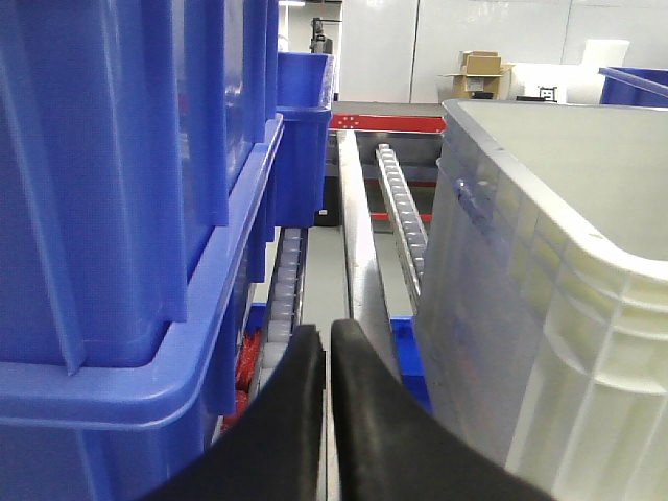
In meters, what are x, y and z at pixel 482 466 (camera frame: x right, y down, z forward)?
(0.021, 0.031, 0.066)

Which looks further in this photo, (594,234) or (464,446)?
(594,234)

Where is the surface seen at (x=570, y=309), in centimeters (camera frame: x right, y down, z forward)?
(9.7, 3.3, 20.2)

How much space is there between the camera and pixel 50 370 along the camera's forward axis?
0.646 ft

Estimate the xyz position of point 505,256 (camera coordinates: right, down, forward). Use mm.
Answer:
(96, 16, 270)

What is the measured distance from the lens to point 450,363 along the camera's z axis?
38.7 centimetres

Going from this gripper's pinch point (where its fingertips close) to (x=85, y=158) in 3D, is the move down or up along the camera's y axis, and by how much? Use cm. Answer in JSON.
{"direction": "up", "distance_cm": 5.1}

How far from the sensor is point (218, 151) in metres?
0.290

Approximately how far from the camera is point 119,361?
0.655 ft

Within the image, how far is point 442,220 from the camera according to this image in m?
0.412

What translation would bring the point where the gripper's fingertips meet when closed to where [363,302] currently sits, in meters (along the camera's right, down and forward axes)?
(0.041, 0.045, 0.386)

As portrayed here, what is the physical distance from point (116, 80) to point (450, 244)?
0.287 metres

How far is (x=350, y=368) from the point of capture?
0.309 ft

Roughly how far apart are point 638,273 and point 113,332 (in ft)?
0.604

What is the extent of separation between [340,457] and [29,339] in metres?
0.145

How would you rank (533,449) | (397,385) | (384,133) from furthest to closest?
(384,133) > (533,449) > (397,385)

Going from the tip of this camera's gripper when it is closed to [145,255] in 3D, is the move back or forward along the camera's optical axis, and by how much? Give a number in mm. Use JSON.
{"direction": "forward", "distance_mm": 73}

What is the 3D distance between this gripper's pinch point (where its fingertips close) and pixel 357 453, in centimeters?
4.6

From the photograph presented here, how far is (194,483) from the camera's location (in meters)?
0.062

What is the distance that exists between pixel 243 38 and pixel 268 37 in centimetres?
12.0

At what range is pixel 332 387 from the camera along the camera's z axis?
4.24 inches

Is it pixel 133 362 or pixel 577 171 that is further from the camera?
pixel 577 171

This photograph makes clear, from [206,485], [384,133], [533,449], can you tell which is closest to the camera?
[206,485]

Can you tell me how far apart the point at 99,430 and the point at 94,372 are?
22mm

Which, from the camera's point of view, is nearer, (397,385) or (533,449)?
(397,385)

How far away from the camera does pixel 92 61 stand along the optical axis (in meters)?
0.146

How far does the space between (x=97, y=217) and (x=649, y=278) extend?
182mm
